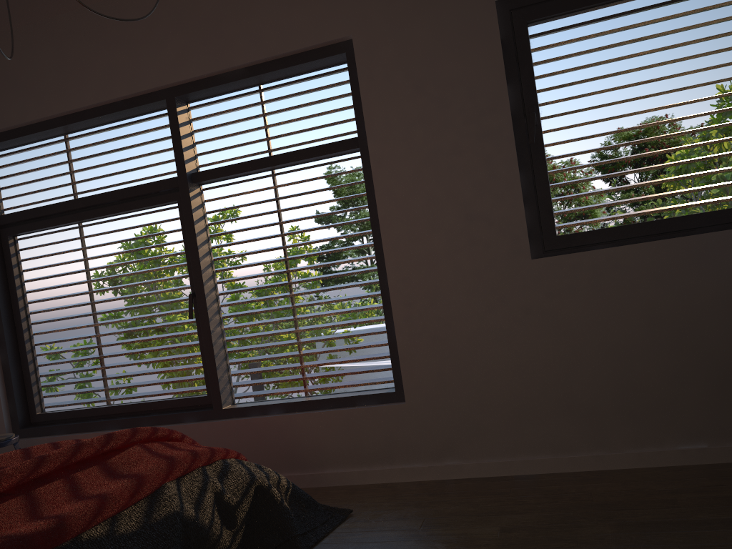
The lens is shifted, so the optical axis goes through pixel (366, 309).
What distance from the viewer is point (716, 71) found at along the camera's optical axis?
9.54 feet

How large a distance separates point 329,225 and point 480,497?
1654 mm

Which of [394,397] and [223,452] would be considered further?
[394,397]

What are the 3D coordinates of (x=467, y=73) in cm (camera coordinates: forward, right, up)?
(313, 50, 117)

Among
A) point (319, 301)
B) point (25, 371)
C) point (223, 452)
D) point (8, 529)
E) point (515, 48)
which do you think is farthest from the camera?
point (25, 371)

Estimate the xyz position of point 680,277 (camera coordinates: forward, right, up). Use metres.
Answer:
(2.93, 1.46, 0.15)

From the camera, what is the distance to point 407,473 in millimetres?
3339

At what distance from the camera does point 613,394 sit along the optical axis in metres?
3.05

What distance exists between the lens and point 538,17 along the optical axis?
121 inches

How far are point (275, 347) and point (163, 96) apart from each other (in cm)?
158

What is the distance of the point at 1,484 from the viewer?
1.86 meters

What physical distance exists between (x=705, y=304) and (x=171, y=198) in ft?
9.59

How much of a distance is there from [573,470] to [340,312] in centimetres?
148

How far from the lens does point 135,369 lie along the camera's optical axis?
3970 mm

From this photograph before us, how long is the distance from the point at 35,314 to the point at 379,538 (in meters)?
2.84

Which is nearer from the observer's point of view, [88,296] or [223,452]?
[223,452]

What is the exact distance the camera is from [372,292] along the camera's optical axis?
3522 mm

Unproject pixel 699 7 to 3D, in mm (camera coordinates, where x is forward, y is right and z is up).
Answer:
(2908, 1532, 1387)

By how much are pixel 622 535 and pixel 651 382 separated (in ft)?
3.04

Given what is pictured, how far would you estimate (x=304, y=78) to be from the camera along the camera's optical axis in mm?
3546

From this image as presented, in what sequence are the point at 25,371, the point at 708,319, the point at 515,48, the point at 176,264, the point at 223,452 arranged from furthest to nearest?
1. the point at 25,371
2. the point at 176,264
3. the point at 515,48
4. the point at 708,319
5. the point at 223,452

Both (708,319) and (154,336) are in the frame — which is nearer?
(708,319)

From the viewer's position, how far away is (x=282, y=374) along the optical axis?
370cm
